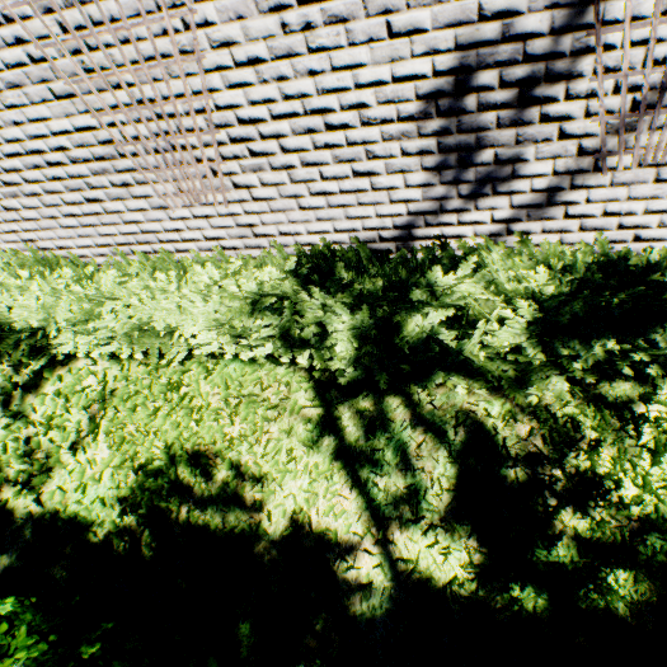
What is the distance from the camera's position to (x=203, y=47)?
275 centimetres

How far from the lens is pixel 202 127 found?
3.14 m

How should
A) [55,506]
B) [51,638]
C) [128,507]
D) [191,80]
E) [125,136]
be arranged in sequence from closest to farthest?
[51,638], [191,80], [125,136], [128,507], [55,506]

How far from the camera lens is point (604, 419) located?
2763 mm

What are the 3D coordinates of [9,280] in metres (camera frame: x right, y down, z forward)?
(-3.17, -0.52, 4.20)

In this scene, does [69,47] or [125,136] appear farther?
[125,136]

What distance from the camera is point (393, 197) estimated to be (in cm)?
317

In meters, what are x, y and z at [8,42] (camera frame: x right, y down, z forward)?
(-2.26, -2.03, 3.03)

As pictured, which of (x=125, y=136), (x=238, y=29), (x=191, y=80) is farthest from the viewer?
(x=125, y=136)

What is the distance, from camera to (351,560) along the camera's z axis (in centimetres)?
282

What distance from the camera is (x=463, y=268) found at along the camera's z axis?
3011 millimetres

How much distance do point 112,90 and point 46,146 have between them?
0.98 m

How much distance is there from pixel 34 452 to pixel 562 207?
17.3 ft

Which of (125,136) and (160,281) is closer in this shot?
(125,136)

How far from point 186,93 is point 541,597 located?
419 cm

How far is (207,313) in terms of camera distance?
353cm

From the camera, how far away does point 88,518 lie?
385 centimetres

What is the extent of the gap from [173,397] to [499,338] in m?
3.04

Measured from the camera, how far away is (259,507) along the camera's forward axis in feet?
10.6

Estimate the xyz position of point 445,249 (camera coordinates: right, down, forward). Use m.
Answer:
(0.86, -0.63, 3.08)

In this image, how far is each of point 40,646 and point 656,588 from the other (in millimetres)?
3451

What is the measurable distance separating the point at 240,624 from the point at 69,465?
2.35 metres

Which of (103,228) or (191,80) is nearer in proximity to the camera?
(191,80)
